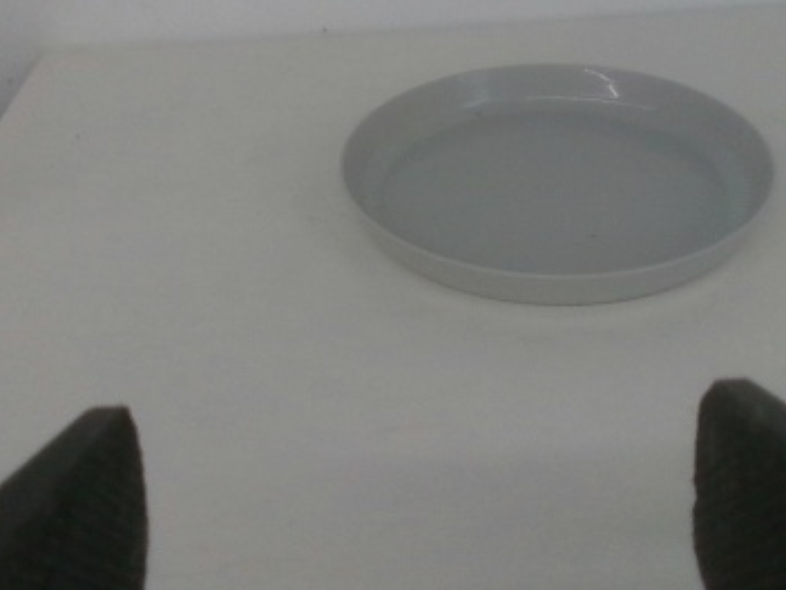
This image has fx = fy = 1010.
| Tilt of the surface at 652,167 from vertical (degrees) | 90° |
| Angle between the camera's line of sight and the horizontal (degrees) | 36° |
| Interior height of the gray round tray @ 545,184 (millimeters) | 16 mm |
